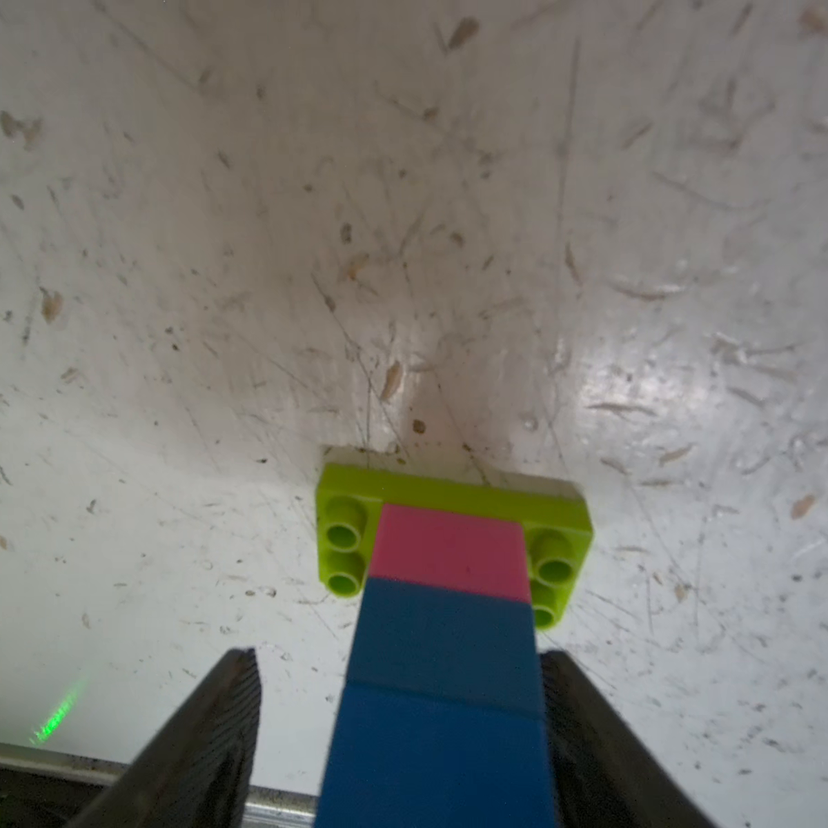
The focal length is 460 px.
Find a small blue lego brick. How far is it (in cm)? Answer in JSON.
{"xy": [433, 763], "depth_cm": 6.6}
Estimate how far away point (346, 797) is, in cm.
6.2
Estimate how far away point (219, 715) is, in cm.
7.5
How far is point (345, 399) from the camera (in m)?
0.103
